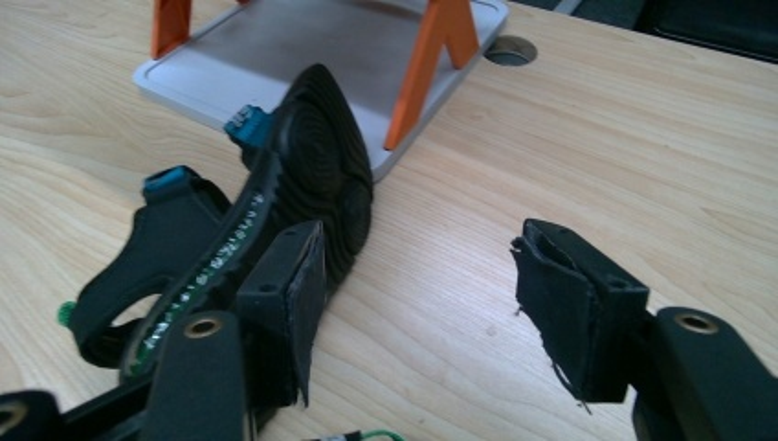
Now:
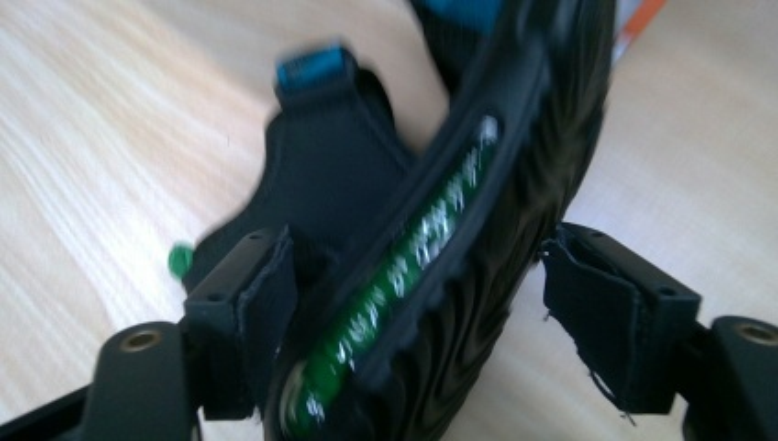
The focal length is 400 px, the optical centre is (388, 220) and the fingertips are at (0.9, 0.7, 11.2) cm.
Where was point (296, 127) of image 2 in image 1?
[153, 210]
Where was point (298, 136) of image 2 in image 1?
[153, 215]
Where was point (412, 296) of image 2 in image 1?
[207, 283]
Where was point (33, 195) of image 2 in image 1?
out of view
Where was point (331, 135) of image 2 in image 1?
[176, 211]
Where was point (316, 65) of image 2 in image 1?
[167, 175]
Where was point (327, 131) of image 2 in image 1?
[174, 209]
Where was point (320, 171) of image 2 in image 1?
[169, 232]
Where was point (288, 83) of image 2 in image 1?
[150, 186]
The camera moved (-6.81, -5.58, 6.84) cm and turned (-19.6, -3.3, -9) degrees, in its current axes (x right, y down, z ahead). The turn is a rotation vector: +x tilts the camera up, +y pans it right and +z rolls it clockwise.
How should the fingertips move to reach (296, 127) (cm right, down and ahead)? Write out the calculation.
Match in image 1: (153, 210)
Lens distortion: small
With the camera's turn undone = (153, 210) rotated by (19.6, 3.3, 9) degrees = (180, 31)
Parallax in x = 180 - 296 = -116 px
Pixels from centre = 180 - 388 = -208 px
Depth = (focal length * move right - pixels from centre * move ahead) / parallax = (400 * (-6.81) - (-208) * 6.84) / (-116) = (-2724 - (-1422.72)) / (-116) = -1301.28 / (-116) = 11.2 cm
Right of the camera = (x - centre x) * depth / focal length = (296 - 388) * 11.2 / 400 = -2.6 cm
Down from the camera = (y - centre y) * depth / focal length = (127 - 220) * 11.2 / 400 = -2.6 cm
From the fingertips = (right, down, depth) - fingertips = (-2.6, -2.6, 11.2) - (0.9, 0.7, 11.2) = (-3.5, -3.3, 0.0) cm
Between the fingers? no
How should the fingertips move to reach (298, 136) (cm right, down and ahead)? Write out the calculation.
Match in image 1: (153, 215)
Lens distortion: small
With the camera's turn undone = (153, 215) rotated by (19.6, 3.3, 9) degrees = (180, 37)
Parallax in x = 180 - 298 = -118 px
Pixels from centre = 180 - 388 = -208 px
Depth = (focal length * move right - pixels from centre * move ahead) / parallax = (400 * (-6.81) - (-208) * 6.84) / (-118) = (-2724 - (-1422.72)) / (-118) = -1301.28 / (-118) = 11.0 cm
Right of the camera = (x - centre x) * depth / focal length = (298 - 388) * 11.0 / 400 = -2.5 cm
Down from the camera = (y - centre y) * depth / focal length = (136 - 220) * 11.0 / 400 = -2.3 cm
From the fingertips = (right, down, depth) - fingertips = (-2.5, -2.3, 11.0) - (0.9, 0.7, 11.2) = (-3.4, -3.0, -0.2) cm
Between the fingers? no
